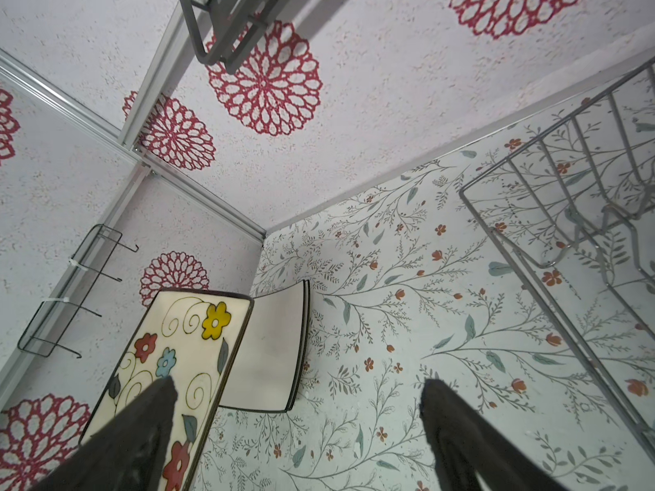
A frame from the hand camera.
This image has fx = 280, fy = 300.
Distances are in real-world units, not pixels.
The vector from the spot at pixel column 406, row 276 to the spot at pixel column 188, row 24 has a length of 0.439 metres.
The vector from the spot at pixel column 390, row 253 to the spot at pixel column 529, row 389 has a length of 0.236 metres.
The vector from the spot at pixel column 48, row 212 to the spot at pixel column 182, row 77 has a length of 0.374 metres.
